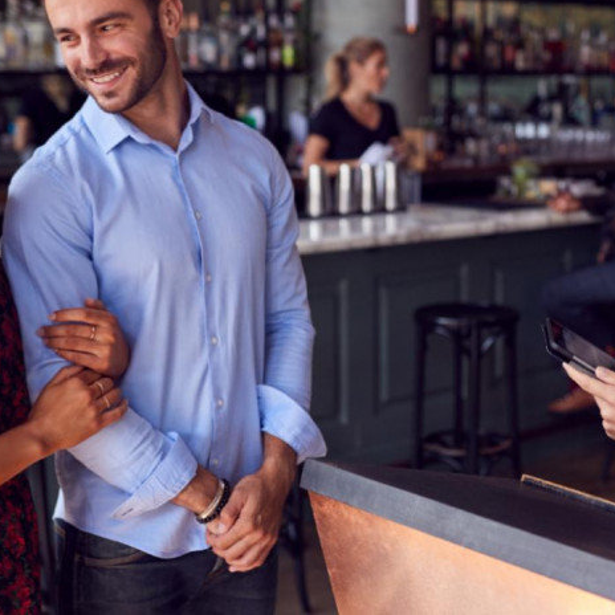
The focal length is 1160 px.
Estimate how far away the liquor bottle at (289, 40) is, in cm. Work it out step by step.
Opposite edges: (290, 12), (289, 69)
Physical size: about 33.6 cm
Apparent size = sqrt((290 - 289)^2 + (69 - 12)^2) = 57 px
Distance = focal length * physical size / apparent size = 1160 * 33.6 / 57 = 683.8 cm
